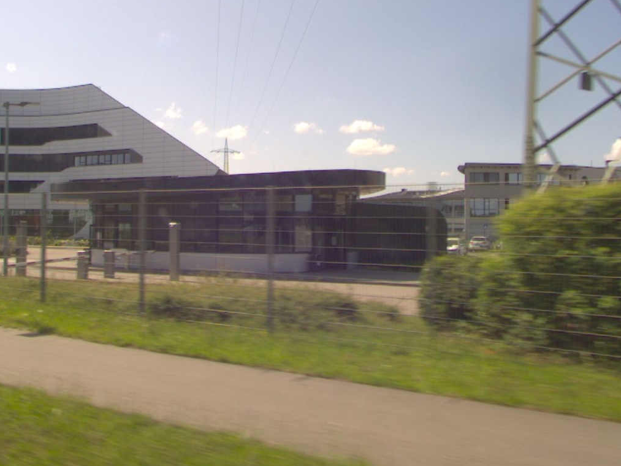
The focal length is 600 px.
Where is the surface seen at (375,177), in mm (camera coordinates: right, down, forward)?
(3223, -2739, 30956)

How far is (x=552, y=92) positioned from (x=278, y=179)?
18.1m

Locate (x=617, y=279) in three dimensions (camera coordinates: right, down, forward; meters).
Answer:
(3.57, 0.52, 7.46)

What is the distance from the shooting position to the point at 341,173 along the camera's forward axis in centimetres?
2918

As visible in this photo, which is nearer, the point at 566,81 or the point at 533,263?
the point at 533,263

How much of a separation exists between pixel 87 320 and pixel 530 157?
8056 mm

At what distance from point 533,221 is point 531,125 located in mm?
3554

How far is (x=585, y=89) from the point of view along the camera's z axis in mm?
12146

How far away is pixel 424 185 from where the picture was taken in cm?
772

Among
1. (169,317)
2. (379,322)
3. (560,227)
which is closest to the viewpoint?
(560,227)

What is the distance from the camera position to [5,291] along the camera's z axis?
12.4 m

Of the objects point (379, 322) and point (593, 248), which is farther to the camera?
point (379, 322)

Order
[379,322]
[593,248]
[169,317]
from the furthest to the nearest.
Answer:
[379,322]
[169,317]
[593,248]

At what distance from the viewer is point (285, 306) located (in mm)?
10128

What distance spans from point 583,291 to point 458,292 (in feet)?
8.33

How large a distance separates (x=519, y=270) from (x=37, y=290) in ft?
28.2

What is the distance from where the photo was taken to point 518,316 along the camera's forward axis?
895 cm

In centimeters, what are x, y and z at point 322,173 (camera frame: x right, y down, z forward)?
(50, -275, 2881)

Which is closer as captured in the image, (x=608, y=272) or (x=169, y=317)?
(x=608, y=272)

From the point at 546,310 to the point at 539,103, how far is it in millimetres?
4332

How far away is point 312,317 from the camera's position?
10.1m

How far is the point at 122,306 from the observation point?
10535 millimetres

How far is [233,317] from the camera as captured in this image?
9.92 meters
